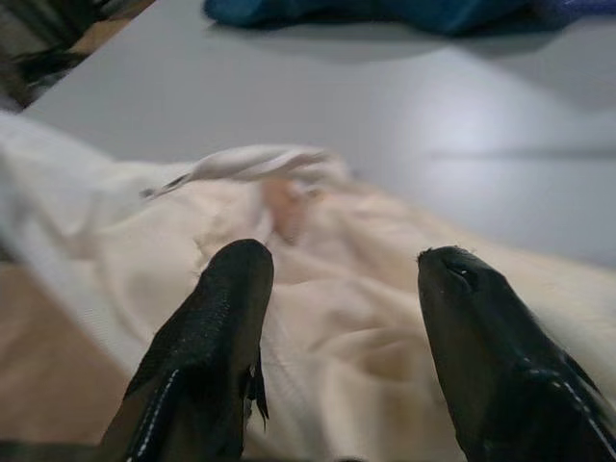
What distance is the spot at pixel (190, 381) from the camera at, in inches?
Depth: 2.3 in.
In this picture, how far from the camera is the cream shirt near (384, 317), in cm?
The depth is 12.4 cm.
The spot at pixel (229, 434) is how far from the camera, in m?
About 0.068 m from the camera.
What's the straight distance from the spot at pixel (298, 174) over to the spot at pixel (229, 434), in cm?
It comes to 14.7 cm.
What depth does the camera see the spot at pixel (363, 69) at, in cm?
28.8 cm.
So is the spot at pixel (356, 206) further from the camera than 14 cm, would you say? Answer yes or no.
yes
